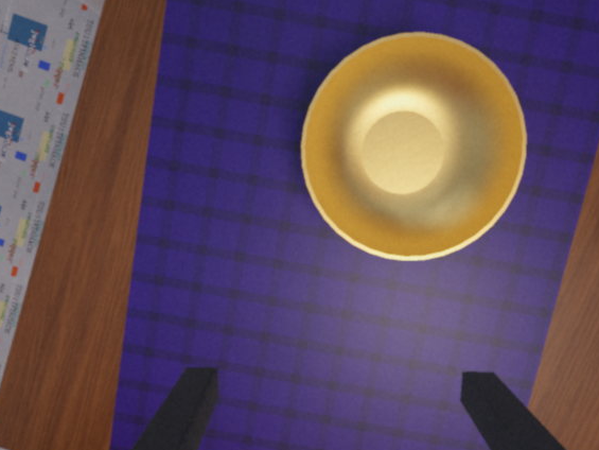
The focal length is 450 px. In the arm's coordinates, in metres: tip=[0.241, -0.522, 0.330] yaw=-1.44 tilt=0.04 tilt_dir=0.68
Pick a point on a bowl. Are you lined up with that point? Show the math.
Bowl: at (413, 145)
Going straight down, the gripper lands at: (325, 238)
Error right in the image ≈ 0.078 m
Error up in the image ≈ 0.088 m
Image right, in the arm's axes = (cos(yaw), sin(yaw)) = (cos(-1.44), sin(-1.44)) = (0.130, -0.991)
Image up, in the arm's axes = (-sin(yaw), cos(yaw)) = (0.991, 0.130)
Move = error right × image right + error up × image up = 0.078 × (0.130, -0.991) + 0.088 × (0.991, 0.130) = (0.097, -0.066) m
Goal = tip + move = (0.241, -0.522) + (0.097, -0.066) = (0.338, -0.588) m
Length of the move = √(0.097² + (-0.066)²) = 0.117 m
Lined up (within 0.02 m)? 0.117 ≥ 0.02, so no
